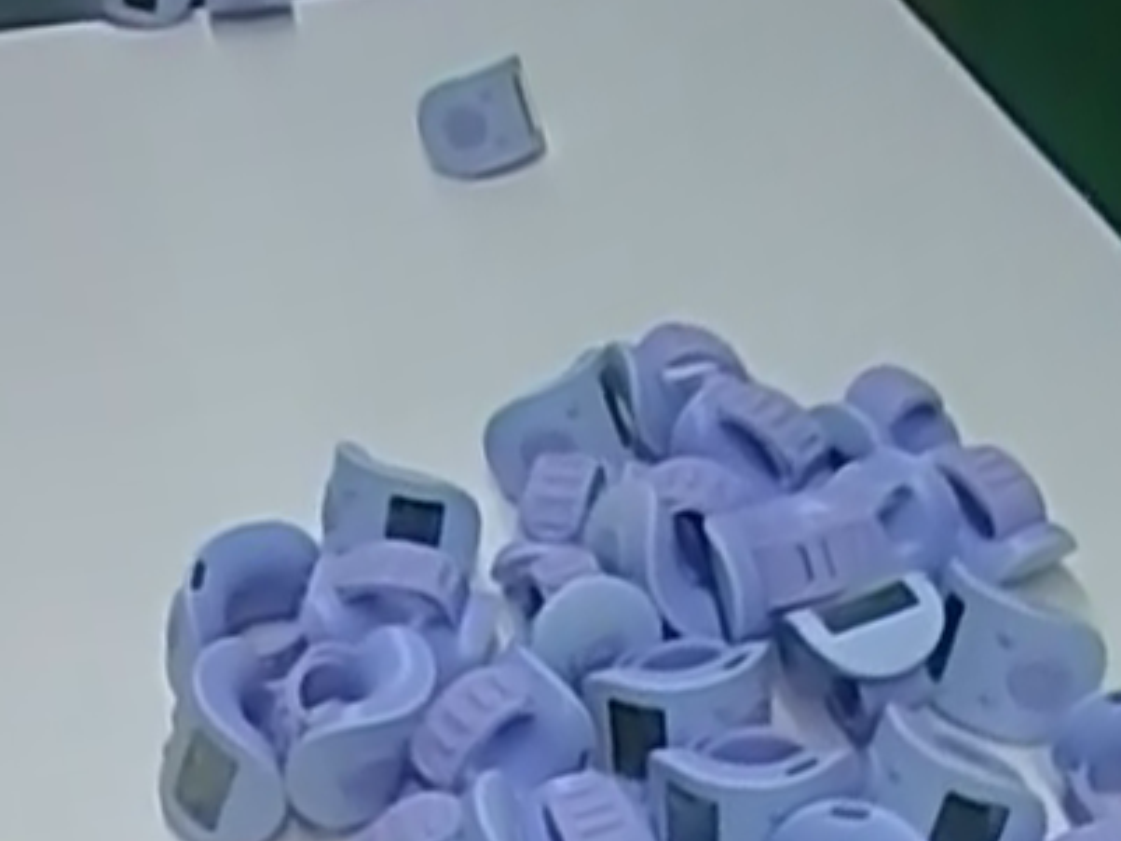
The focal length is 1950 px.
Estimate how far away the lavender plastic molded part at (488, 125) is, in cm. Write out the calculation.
Opposite edges: (421, 141), (531, 108)
Real span ≈ 3.6 cm
Apparent span = √((531 − 421)² + (141 − 108)²) = 115 px
Distance = focal length × real span ÷ apparent span = 1950 × 3.6 ÷ 115 = 61.0 cm
